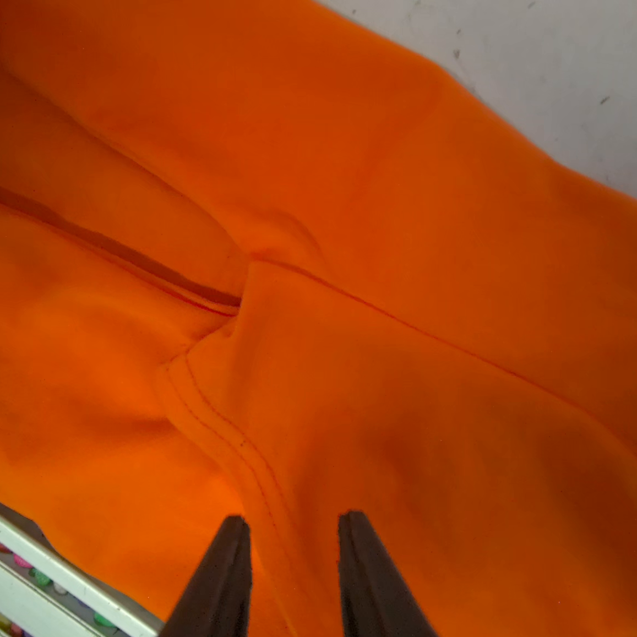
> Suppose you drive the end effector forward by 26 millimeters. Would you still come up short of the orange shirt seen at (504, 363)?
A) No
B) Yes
B)
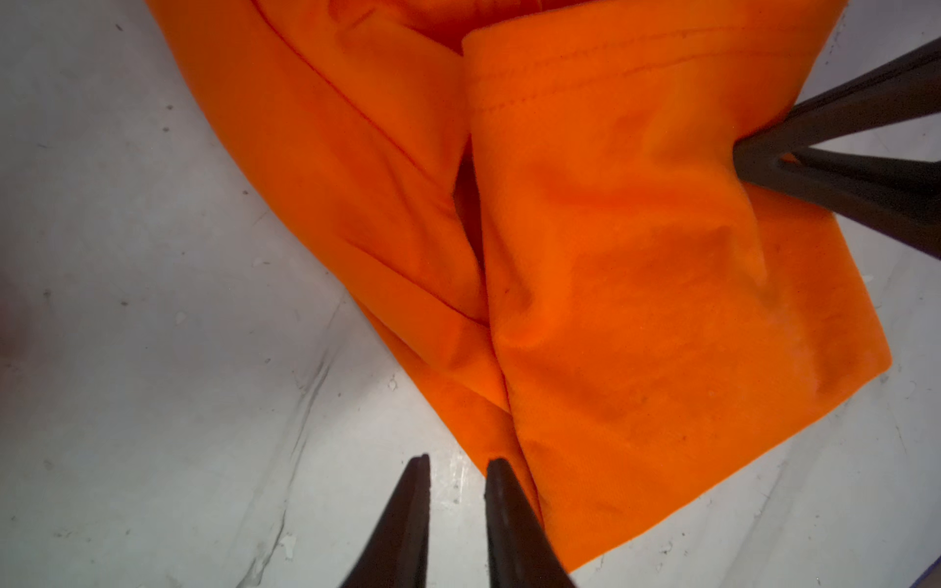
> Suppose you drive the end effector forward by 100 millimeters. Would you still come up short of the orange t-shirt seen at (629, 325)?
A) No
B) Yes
A)
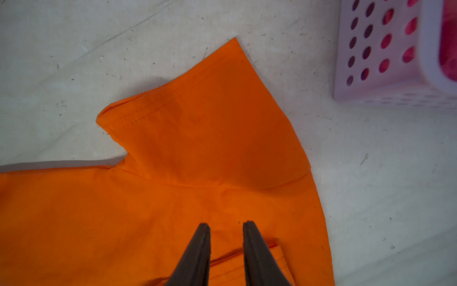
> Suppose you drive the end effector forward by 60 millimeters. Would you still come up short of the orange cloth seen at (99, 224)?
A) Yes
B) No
B)
